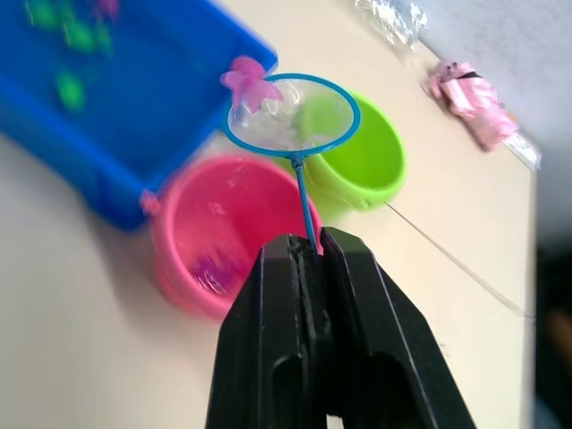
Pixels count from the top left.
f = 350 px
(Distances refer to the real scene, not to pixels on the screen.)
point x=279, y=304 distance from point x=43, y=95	30 centimeters
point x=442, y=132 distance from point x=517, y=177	18 centimeters
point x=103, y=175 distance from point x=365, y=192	20 centimeters
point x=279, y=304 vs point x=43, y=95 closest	point x=279, y=304
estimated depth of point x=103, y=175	22 centimeters
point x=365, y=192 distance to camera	29 centimeters
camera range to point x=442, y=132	56 centimeters
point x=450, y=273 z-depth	42 centimeters
